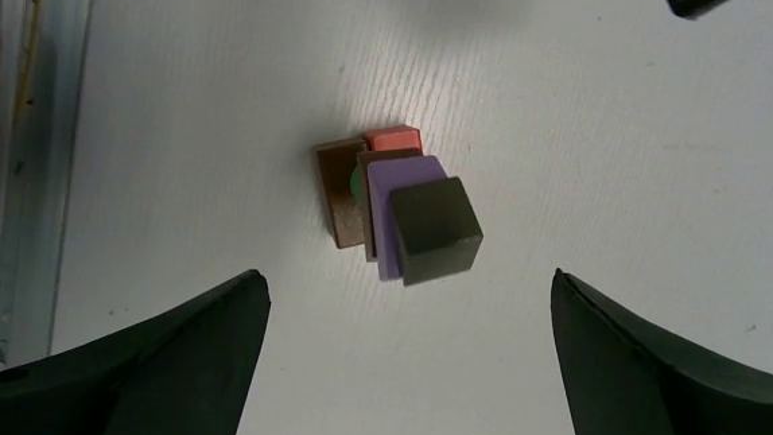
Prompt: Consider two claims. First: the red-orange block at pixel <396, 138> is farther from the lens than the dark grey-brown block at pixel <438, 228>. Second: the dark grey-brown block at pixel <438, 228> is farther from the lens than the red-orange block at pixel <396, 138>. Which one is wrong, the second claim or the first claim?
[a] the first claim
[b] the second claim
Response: [b] the second claim

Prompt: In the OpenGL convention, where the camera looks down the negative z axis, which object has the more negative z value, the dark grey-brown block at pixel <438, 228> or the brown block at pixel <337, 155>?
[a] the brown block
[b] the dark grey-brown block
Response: [a] the brown block

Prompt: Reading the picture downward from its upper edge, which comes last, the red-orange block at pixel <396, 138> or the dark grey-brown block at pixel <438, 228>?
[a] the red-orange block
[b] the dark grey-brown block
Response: [b] the dark grey-brown block

